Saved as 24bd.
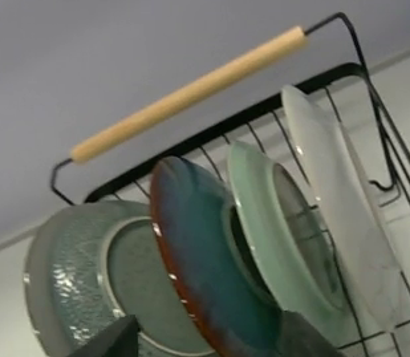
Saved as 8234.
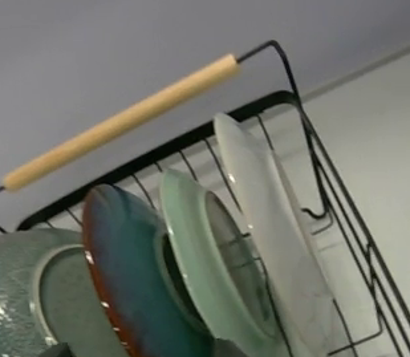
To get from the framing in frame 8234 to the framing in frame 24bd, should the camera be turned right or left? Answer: left
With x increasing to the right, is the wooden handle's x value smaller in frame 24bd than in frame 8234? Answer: no
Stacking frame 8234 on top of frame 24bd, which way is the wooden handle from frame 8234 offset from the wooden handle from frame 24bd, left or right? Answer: left
